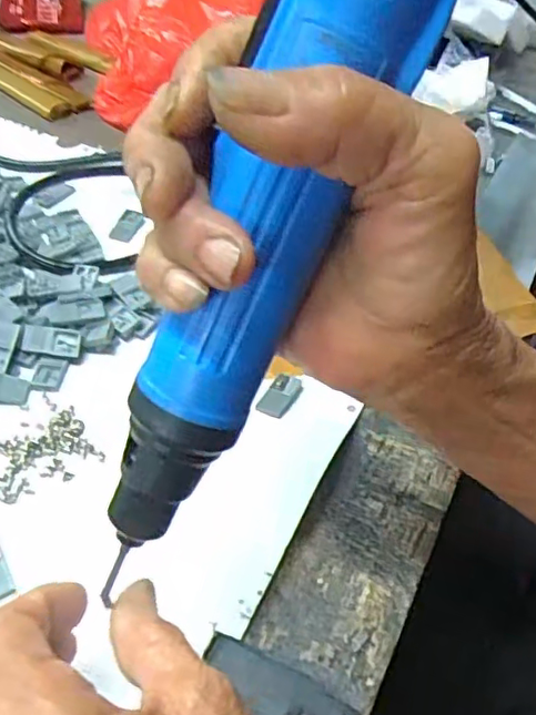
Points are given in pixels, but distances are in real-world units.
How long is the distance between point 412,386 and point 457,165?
64 mm

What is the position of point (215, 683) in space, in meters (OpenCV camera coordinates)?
(-0.014, 0.088, 0.176)

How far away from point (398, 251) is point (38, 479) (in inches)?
7.76

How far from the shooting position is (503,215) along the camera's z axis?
0.452 meters

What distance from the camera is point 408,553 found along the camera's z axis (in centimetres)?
27.2

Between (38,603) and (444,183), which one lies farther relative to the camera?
(38,603)

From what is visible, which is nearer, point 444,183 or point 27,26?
point 444,183

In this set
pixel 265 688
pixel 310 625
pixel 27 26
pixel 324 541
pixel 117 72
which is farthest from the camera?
pixel 27 26

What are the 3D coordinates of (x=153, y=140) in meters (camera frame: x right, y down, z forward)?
(-0.027, -0.051, 0.151)

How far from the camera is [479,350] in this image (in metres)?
0.178

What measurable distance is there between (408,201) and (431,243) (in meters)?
0.011

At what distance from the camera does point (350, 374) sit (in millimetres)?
179

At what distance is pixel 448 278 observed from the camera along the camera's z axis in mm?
157

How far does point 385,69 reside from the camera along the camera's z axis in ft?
0.479

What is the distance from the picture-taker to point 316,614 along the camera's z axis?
0.250 m

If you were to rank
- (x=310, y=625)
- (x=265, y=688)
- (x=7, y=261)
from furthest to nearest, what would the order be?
(x=7, y=261) > (x=310, y=625) > (x=265, y=688)

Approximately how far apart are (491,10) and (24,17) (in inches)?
18.47

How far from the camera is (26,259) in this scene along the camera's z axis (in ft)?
1.224

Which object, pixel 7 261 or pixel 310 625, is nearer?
pixel 310 625

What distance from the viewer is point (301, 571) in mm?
262

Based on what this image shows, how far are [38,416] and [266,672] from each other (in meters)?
0.157

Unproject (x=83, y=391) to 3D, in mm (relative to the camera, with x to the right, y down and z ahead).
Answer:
(-89, 16, 312)
